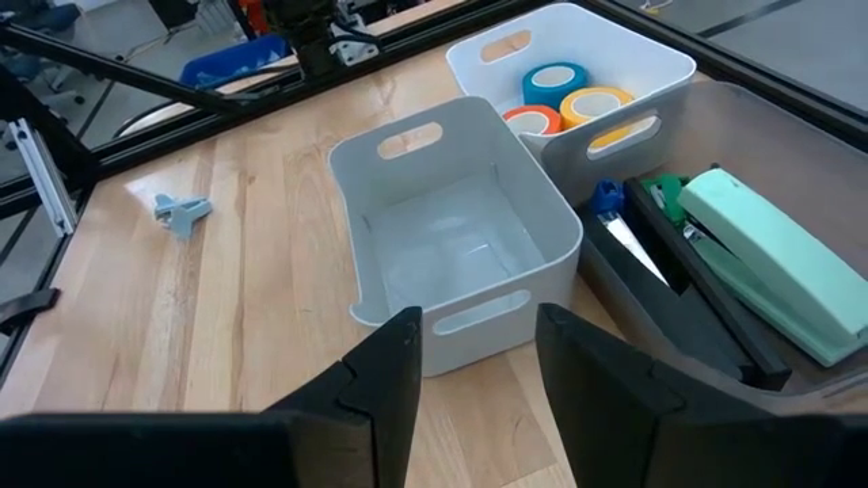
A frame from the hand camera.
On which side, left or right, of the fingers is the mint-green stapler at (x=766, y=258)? right
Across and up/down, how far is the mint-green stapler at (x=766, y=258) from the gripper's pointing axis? right by 17.0 cm and down by 3.3 cm
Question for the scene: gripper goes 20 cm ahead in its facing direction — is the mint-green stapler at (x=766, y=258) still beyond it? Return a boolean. false
